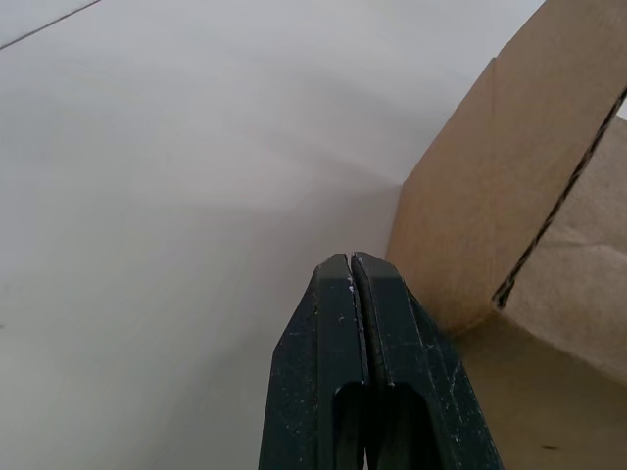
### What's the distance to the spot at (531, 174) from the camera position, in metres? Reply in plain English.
Seen from the camera, the spot at (531, 174) lies at a depth of 0.068m.

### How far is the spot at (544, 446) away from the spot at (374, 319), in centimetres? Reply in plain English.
The distance of the spot at (544, 446) from the spot at (374, 319) is about 4.7cm.

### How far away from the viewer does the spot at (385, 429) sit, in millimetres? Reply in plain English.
The spot at (385, 429) appears at a camera distance of 60mm.

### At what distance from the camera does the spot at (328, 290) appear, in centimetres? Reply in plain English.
The camera is separated from the spot at (328, 290) by 7.2cm.

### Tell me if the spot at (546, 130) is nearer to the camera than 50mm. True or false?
false

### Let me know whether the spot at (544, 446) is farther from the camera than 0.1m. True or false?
false

